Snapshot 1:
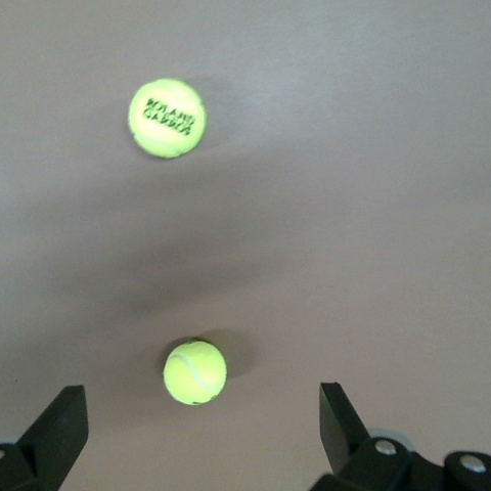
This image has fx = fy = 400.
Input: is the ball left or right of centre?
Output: left
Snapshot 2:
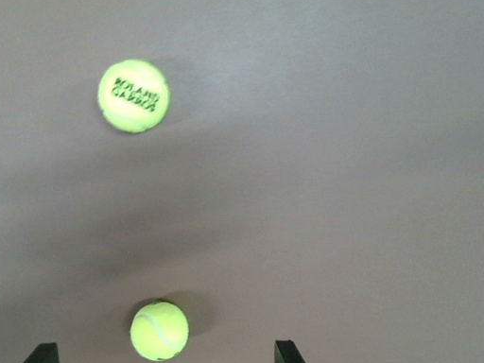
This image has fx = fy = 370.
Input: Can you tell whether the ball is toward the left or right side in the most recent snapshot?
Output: left
